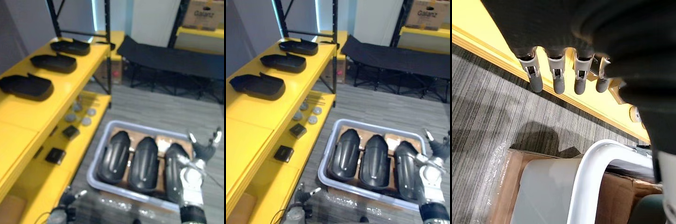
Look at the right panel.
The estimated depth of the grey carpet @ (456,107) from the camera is 0.475 m.
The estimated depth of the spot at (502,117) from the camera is 0.553 m.
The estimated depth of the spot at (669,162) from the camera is 0.055 m.
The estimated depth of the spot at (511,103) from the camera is 0.581 m.
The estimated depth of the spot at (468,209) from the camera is 0.460 m.
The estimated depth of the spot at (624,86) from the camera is 0.066 m.
